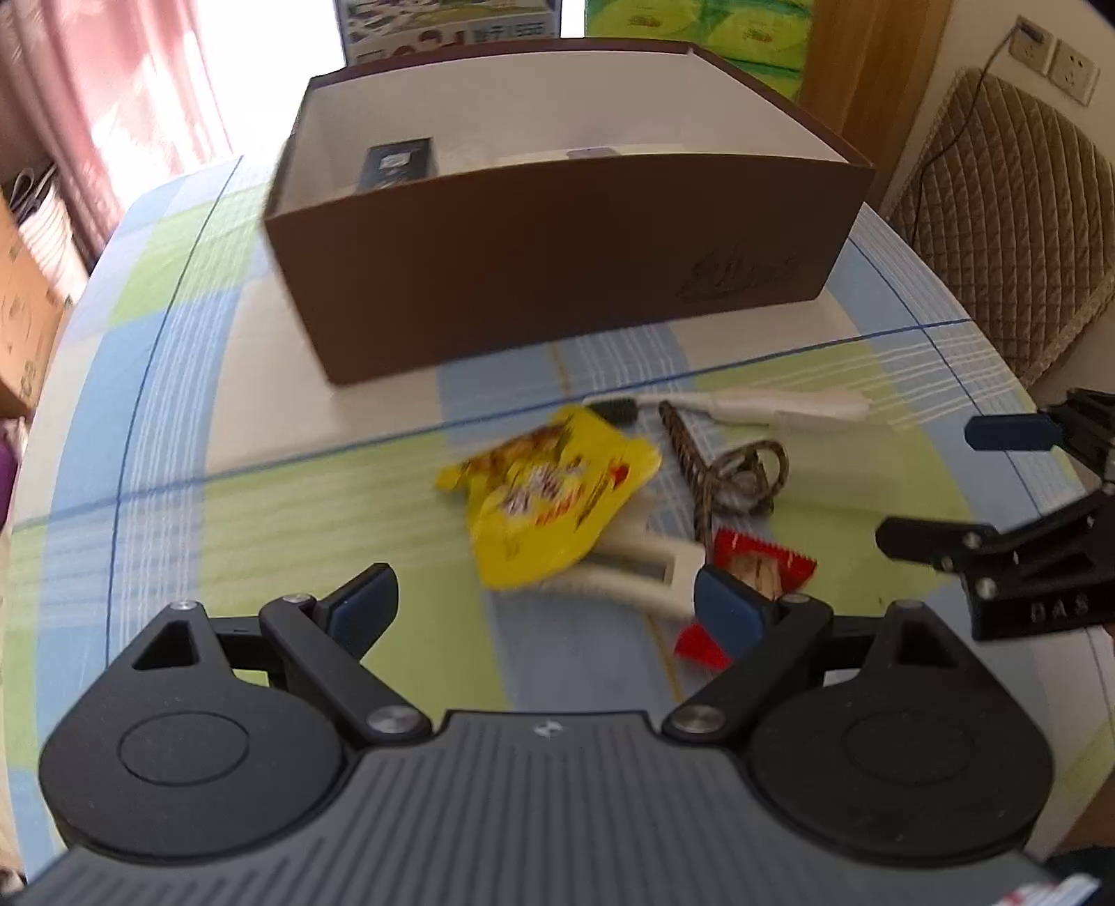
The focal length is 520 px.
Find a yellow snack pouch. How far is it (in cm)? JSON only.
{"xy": [543, 492], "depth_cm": 21.0}
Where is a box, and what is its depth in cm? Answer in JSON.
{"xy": [528, 240], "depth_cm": 23.5}
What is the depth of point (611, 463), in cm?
19.7
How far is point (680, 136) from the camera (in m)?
0.443
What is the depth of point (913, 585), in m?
0.221
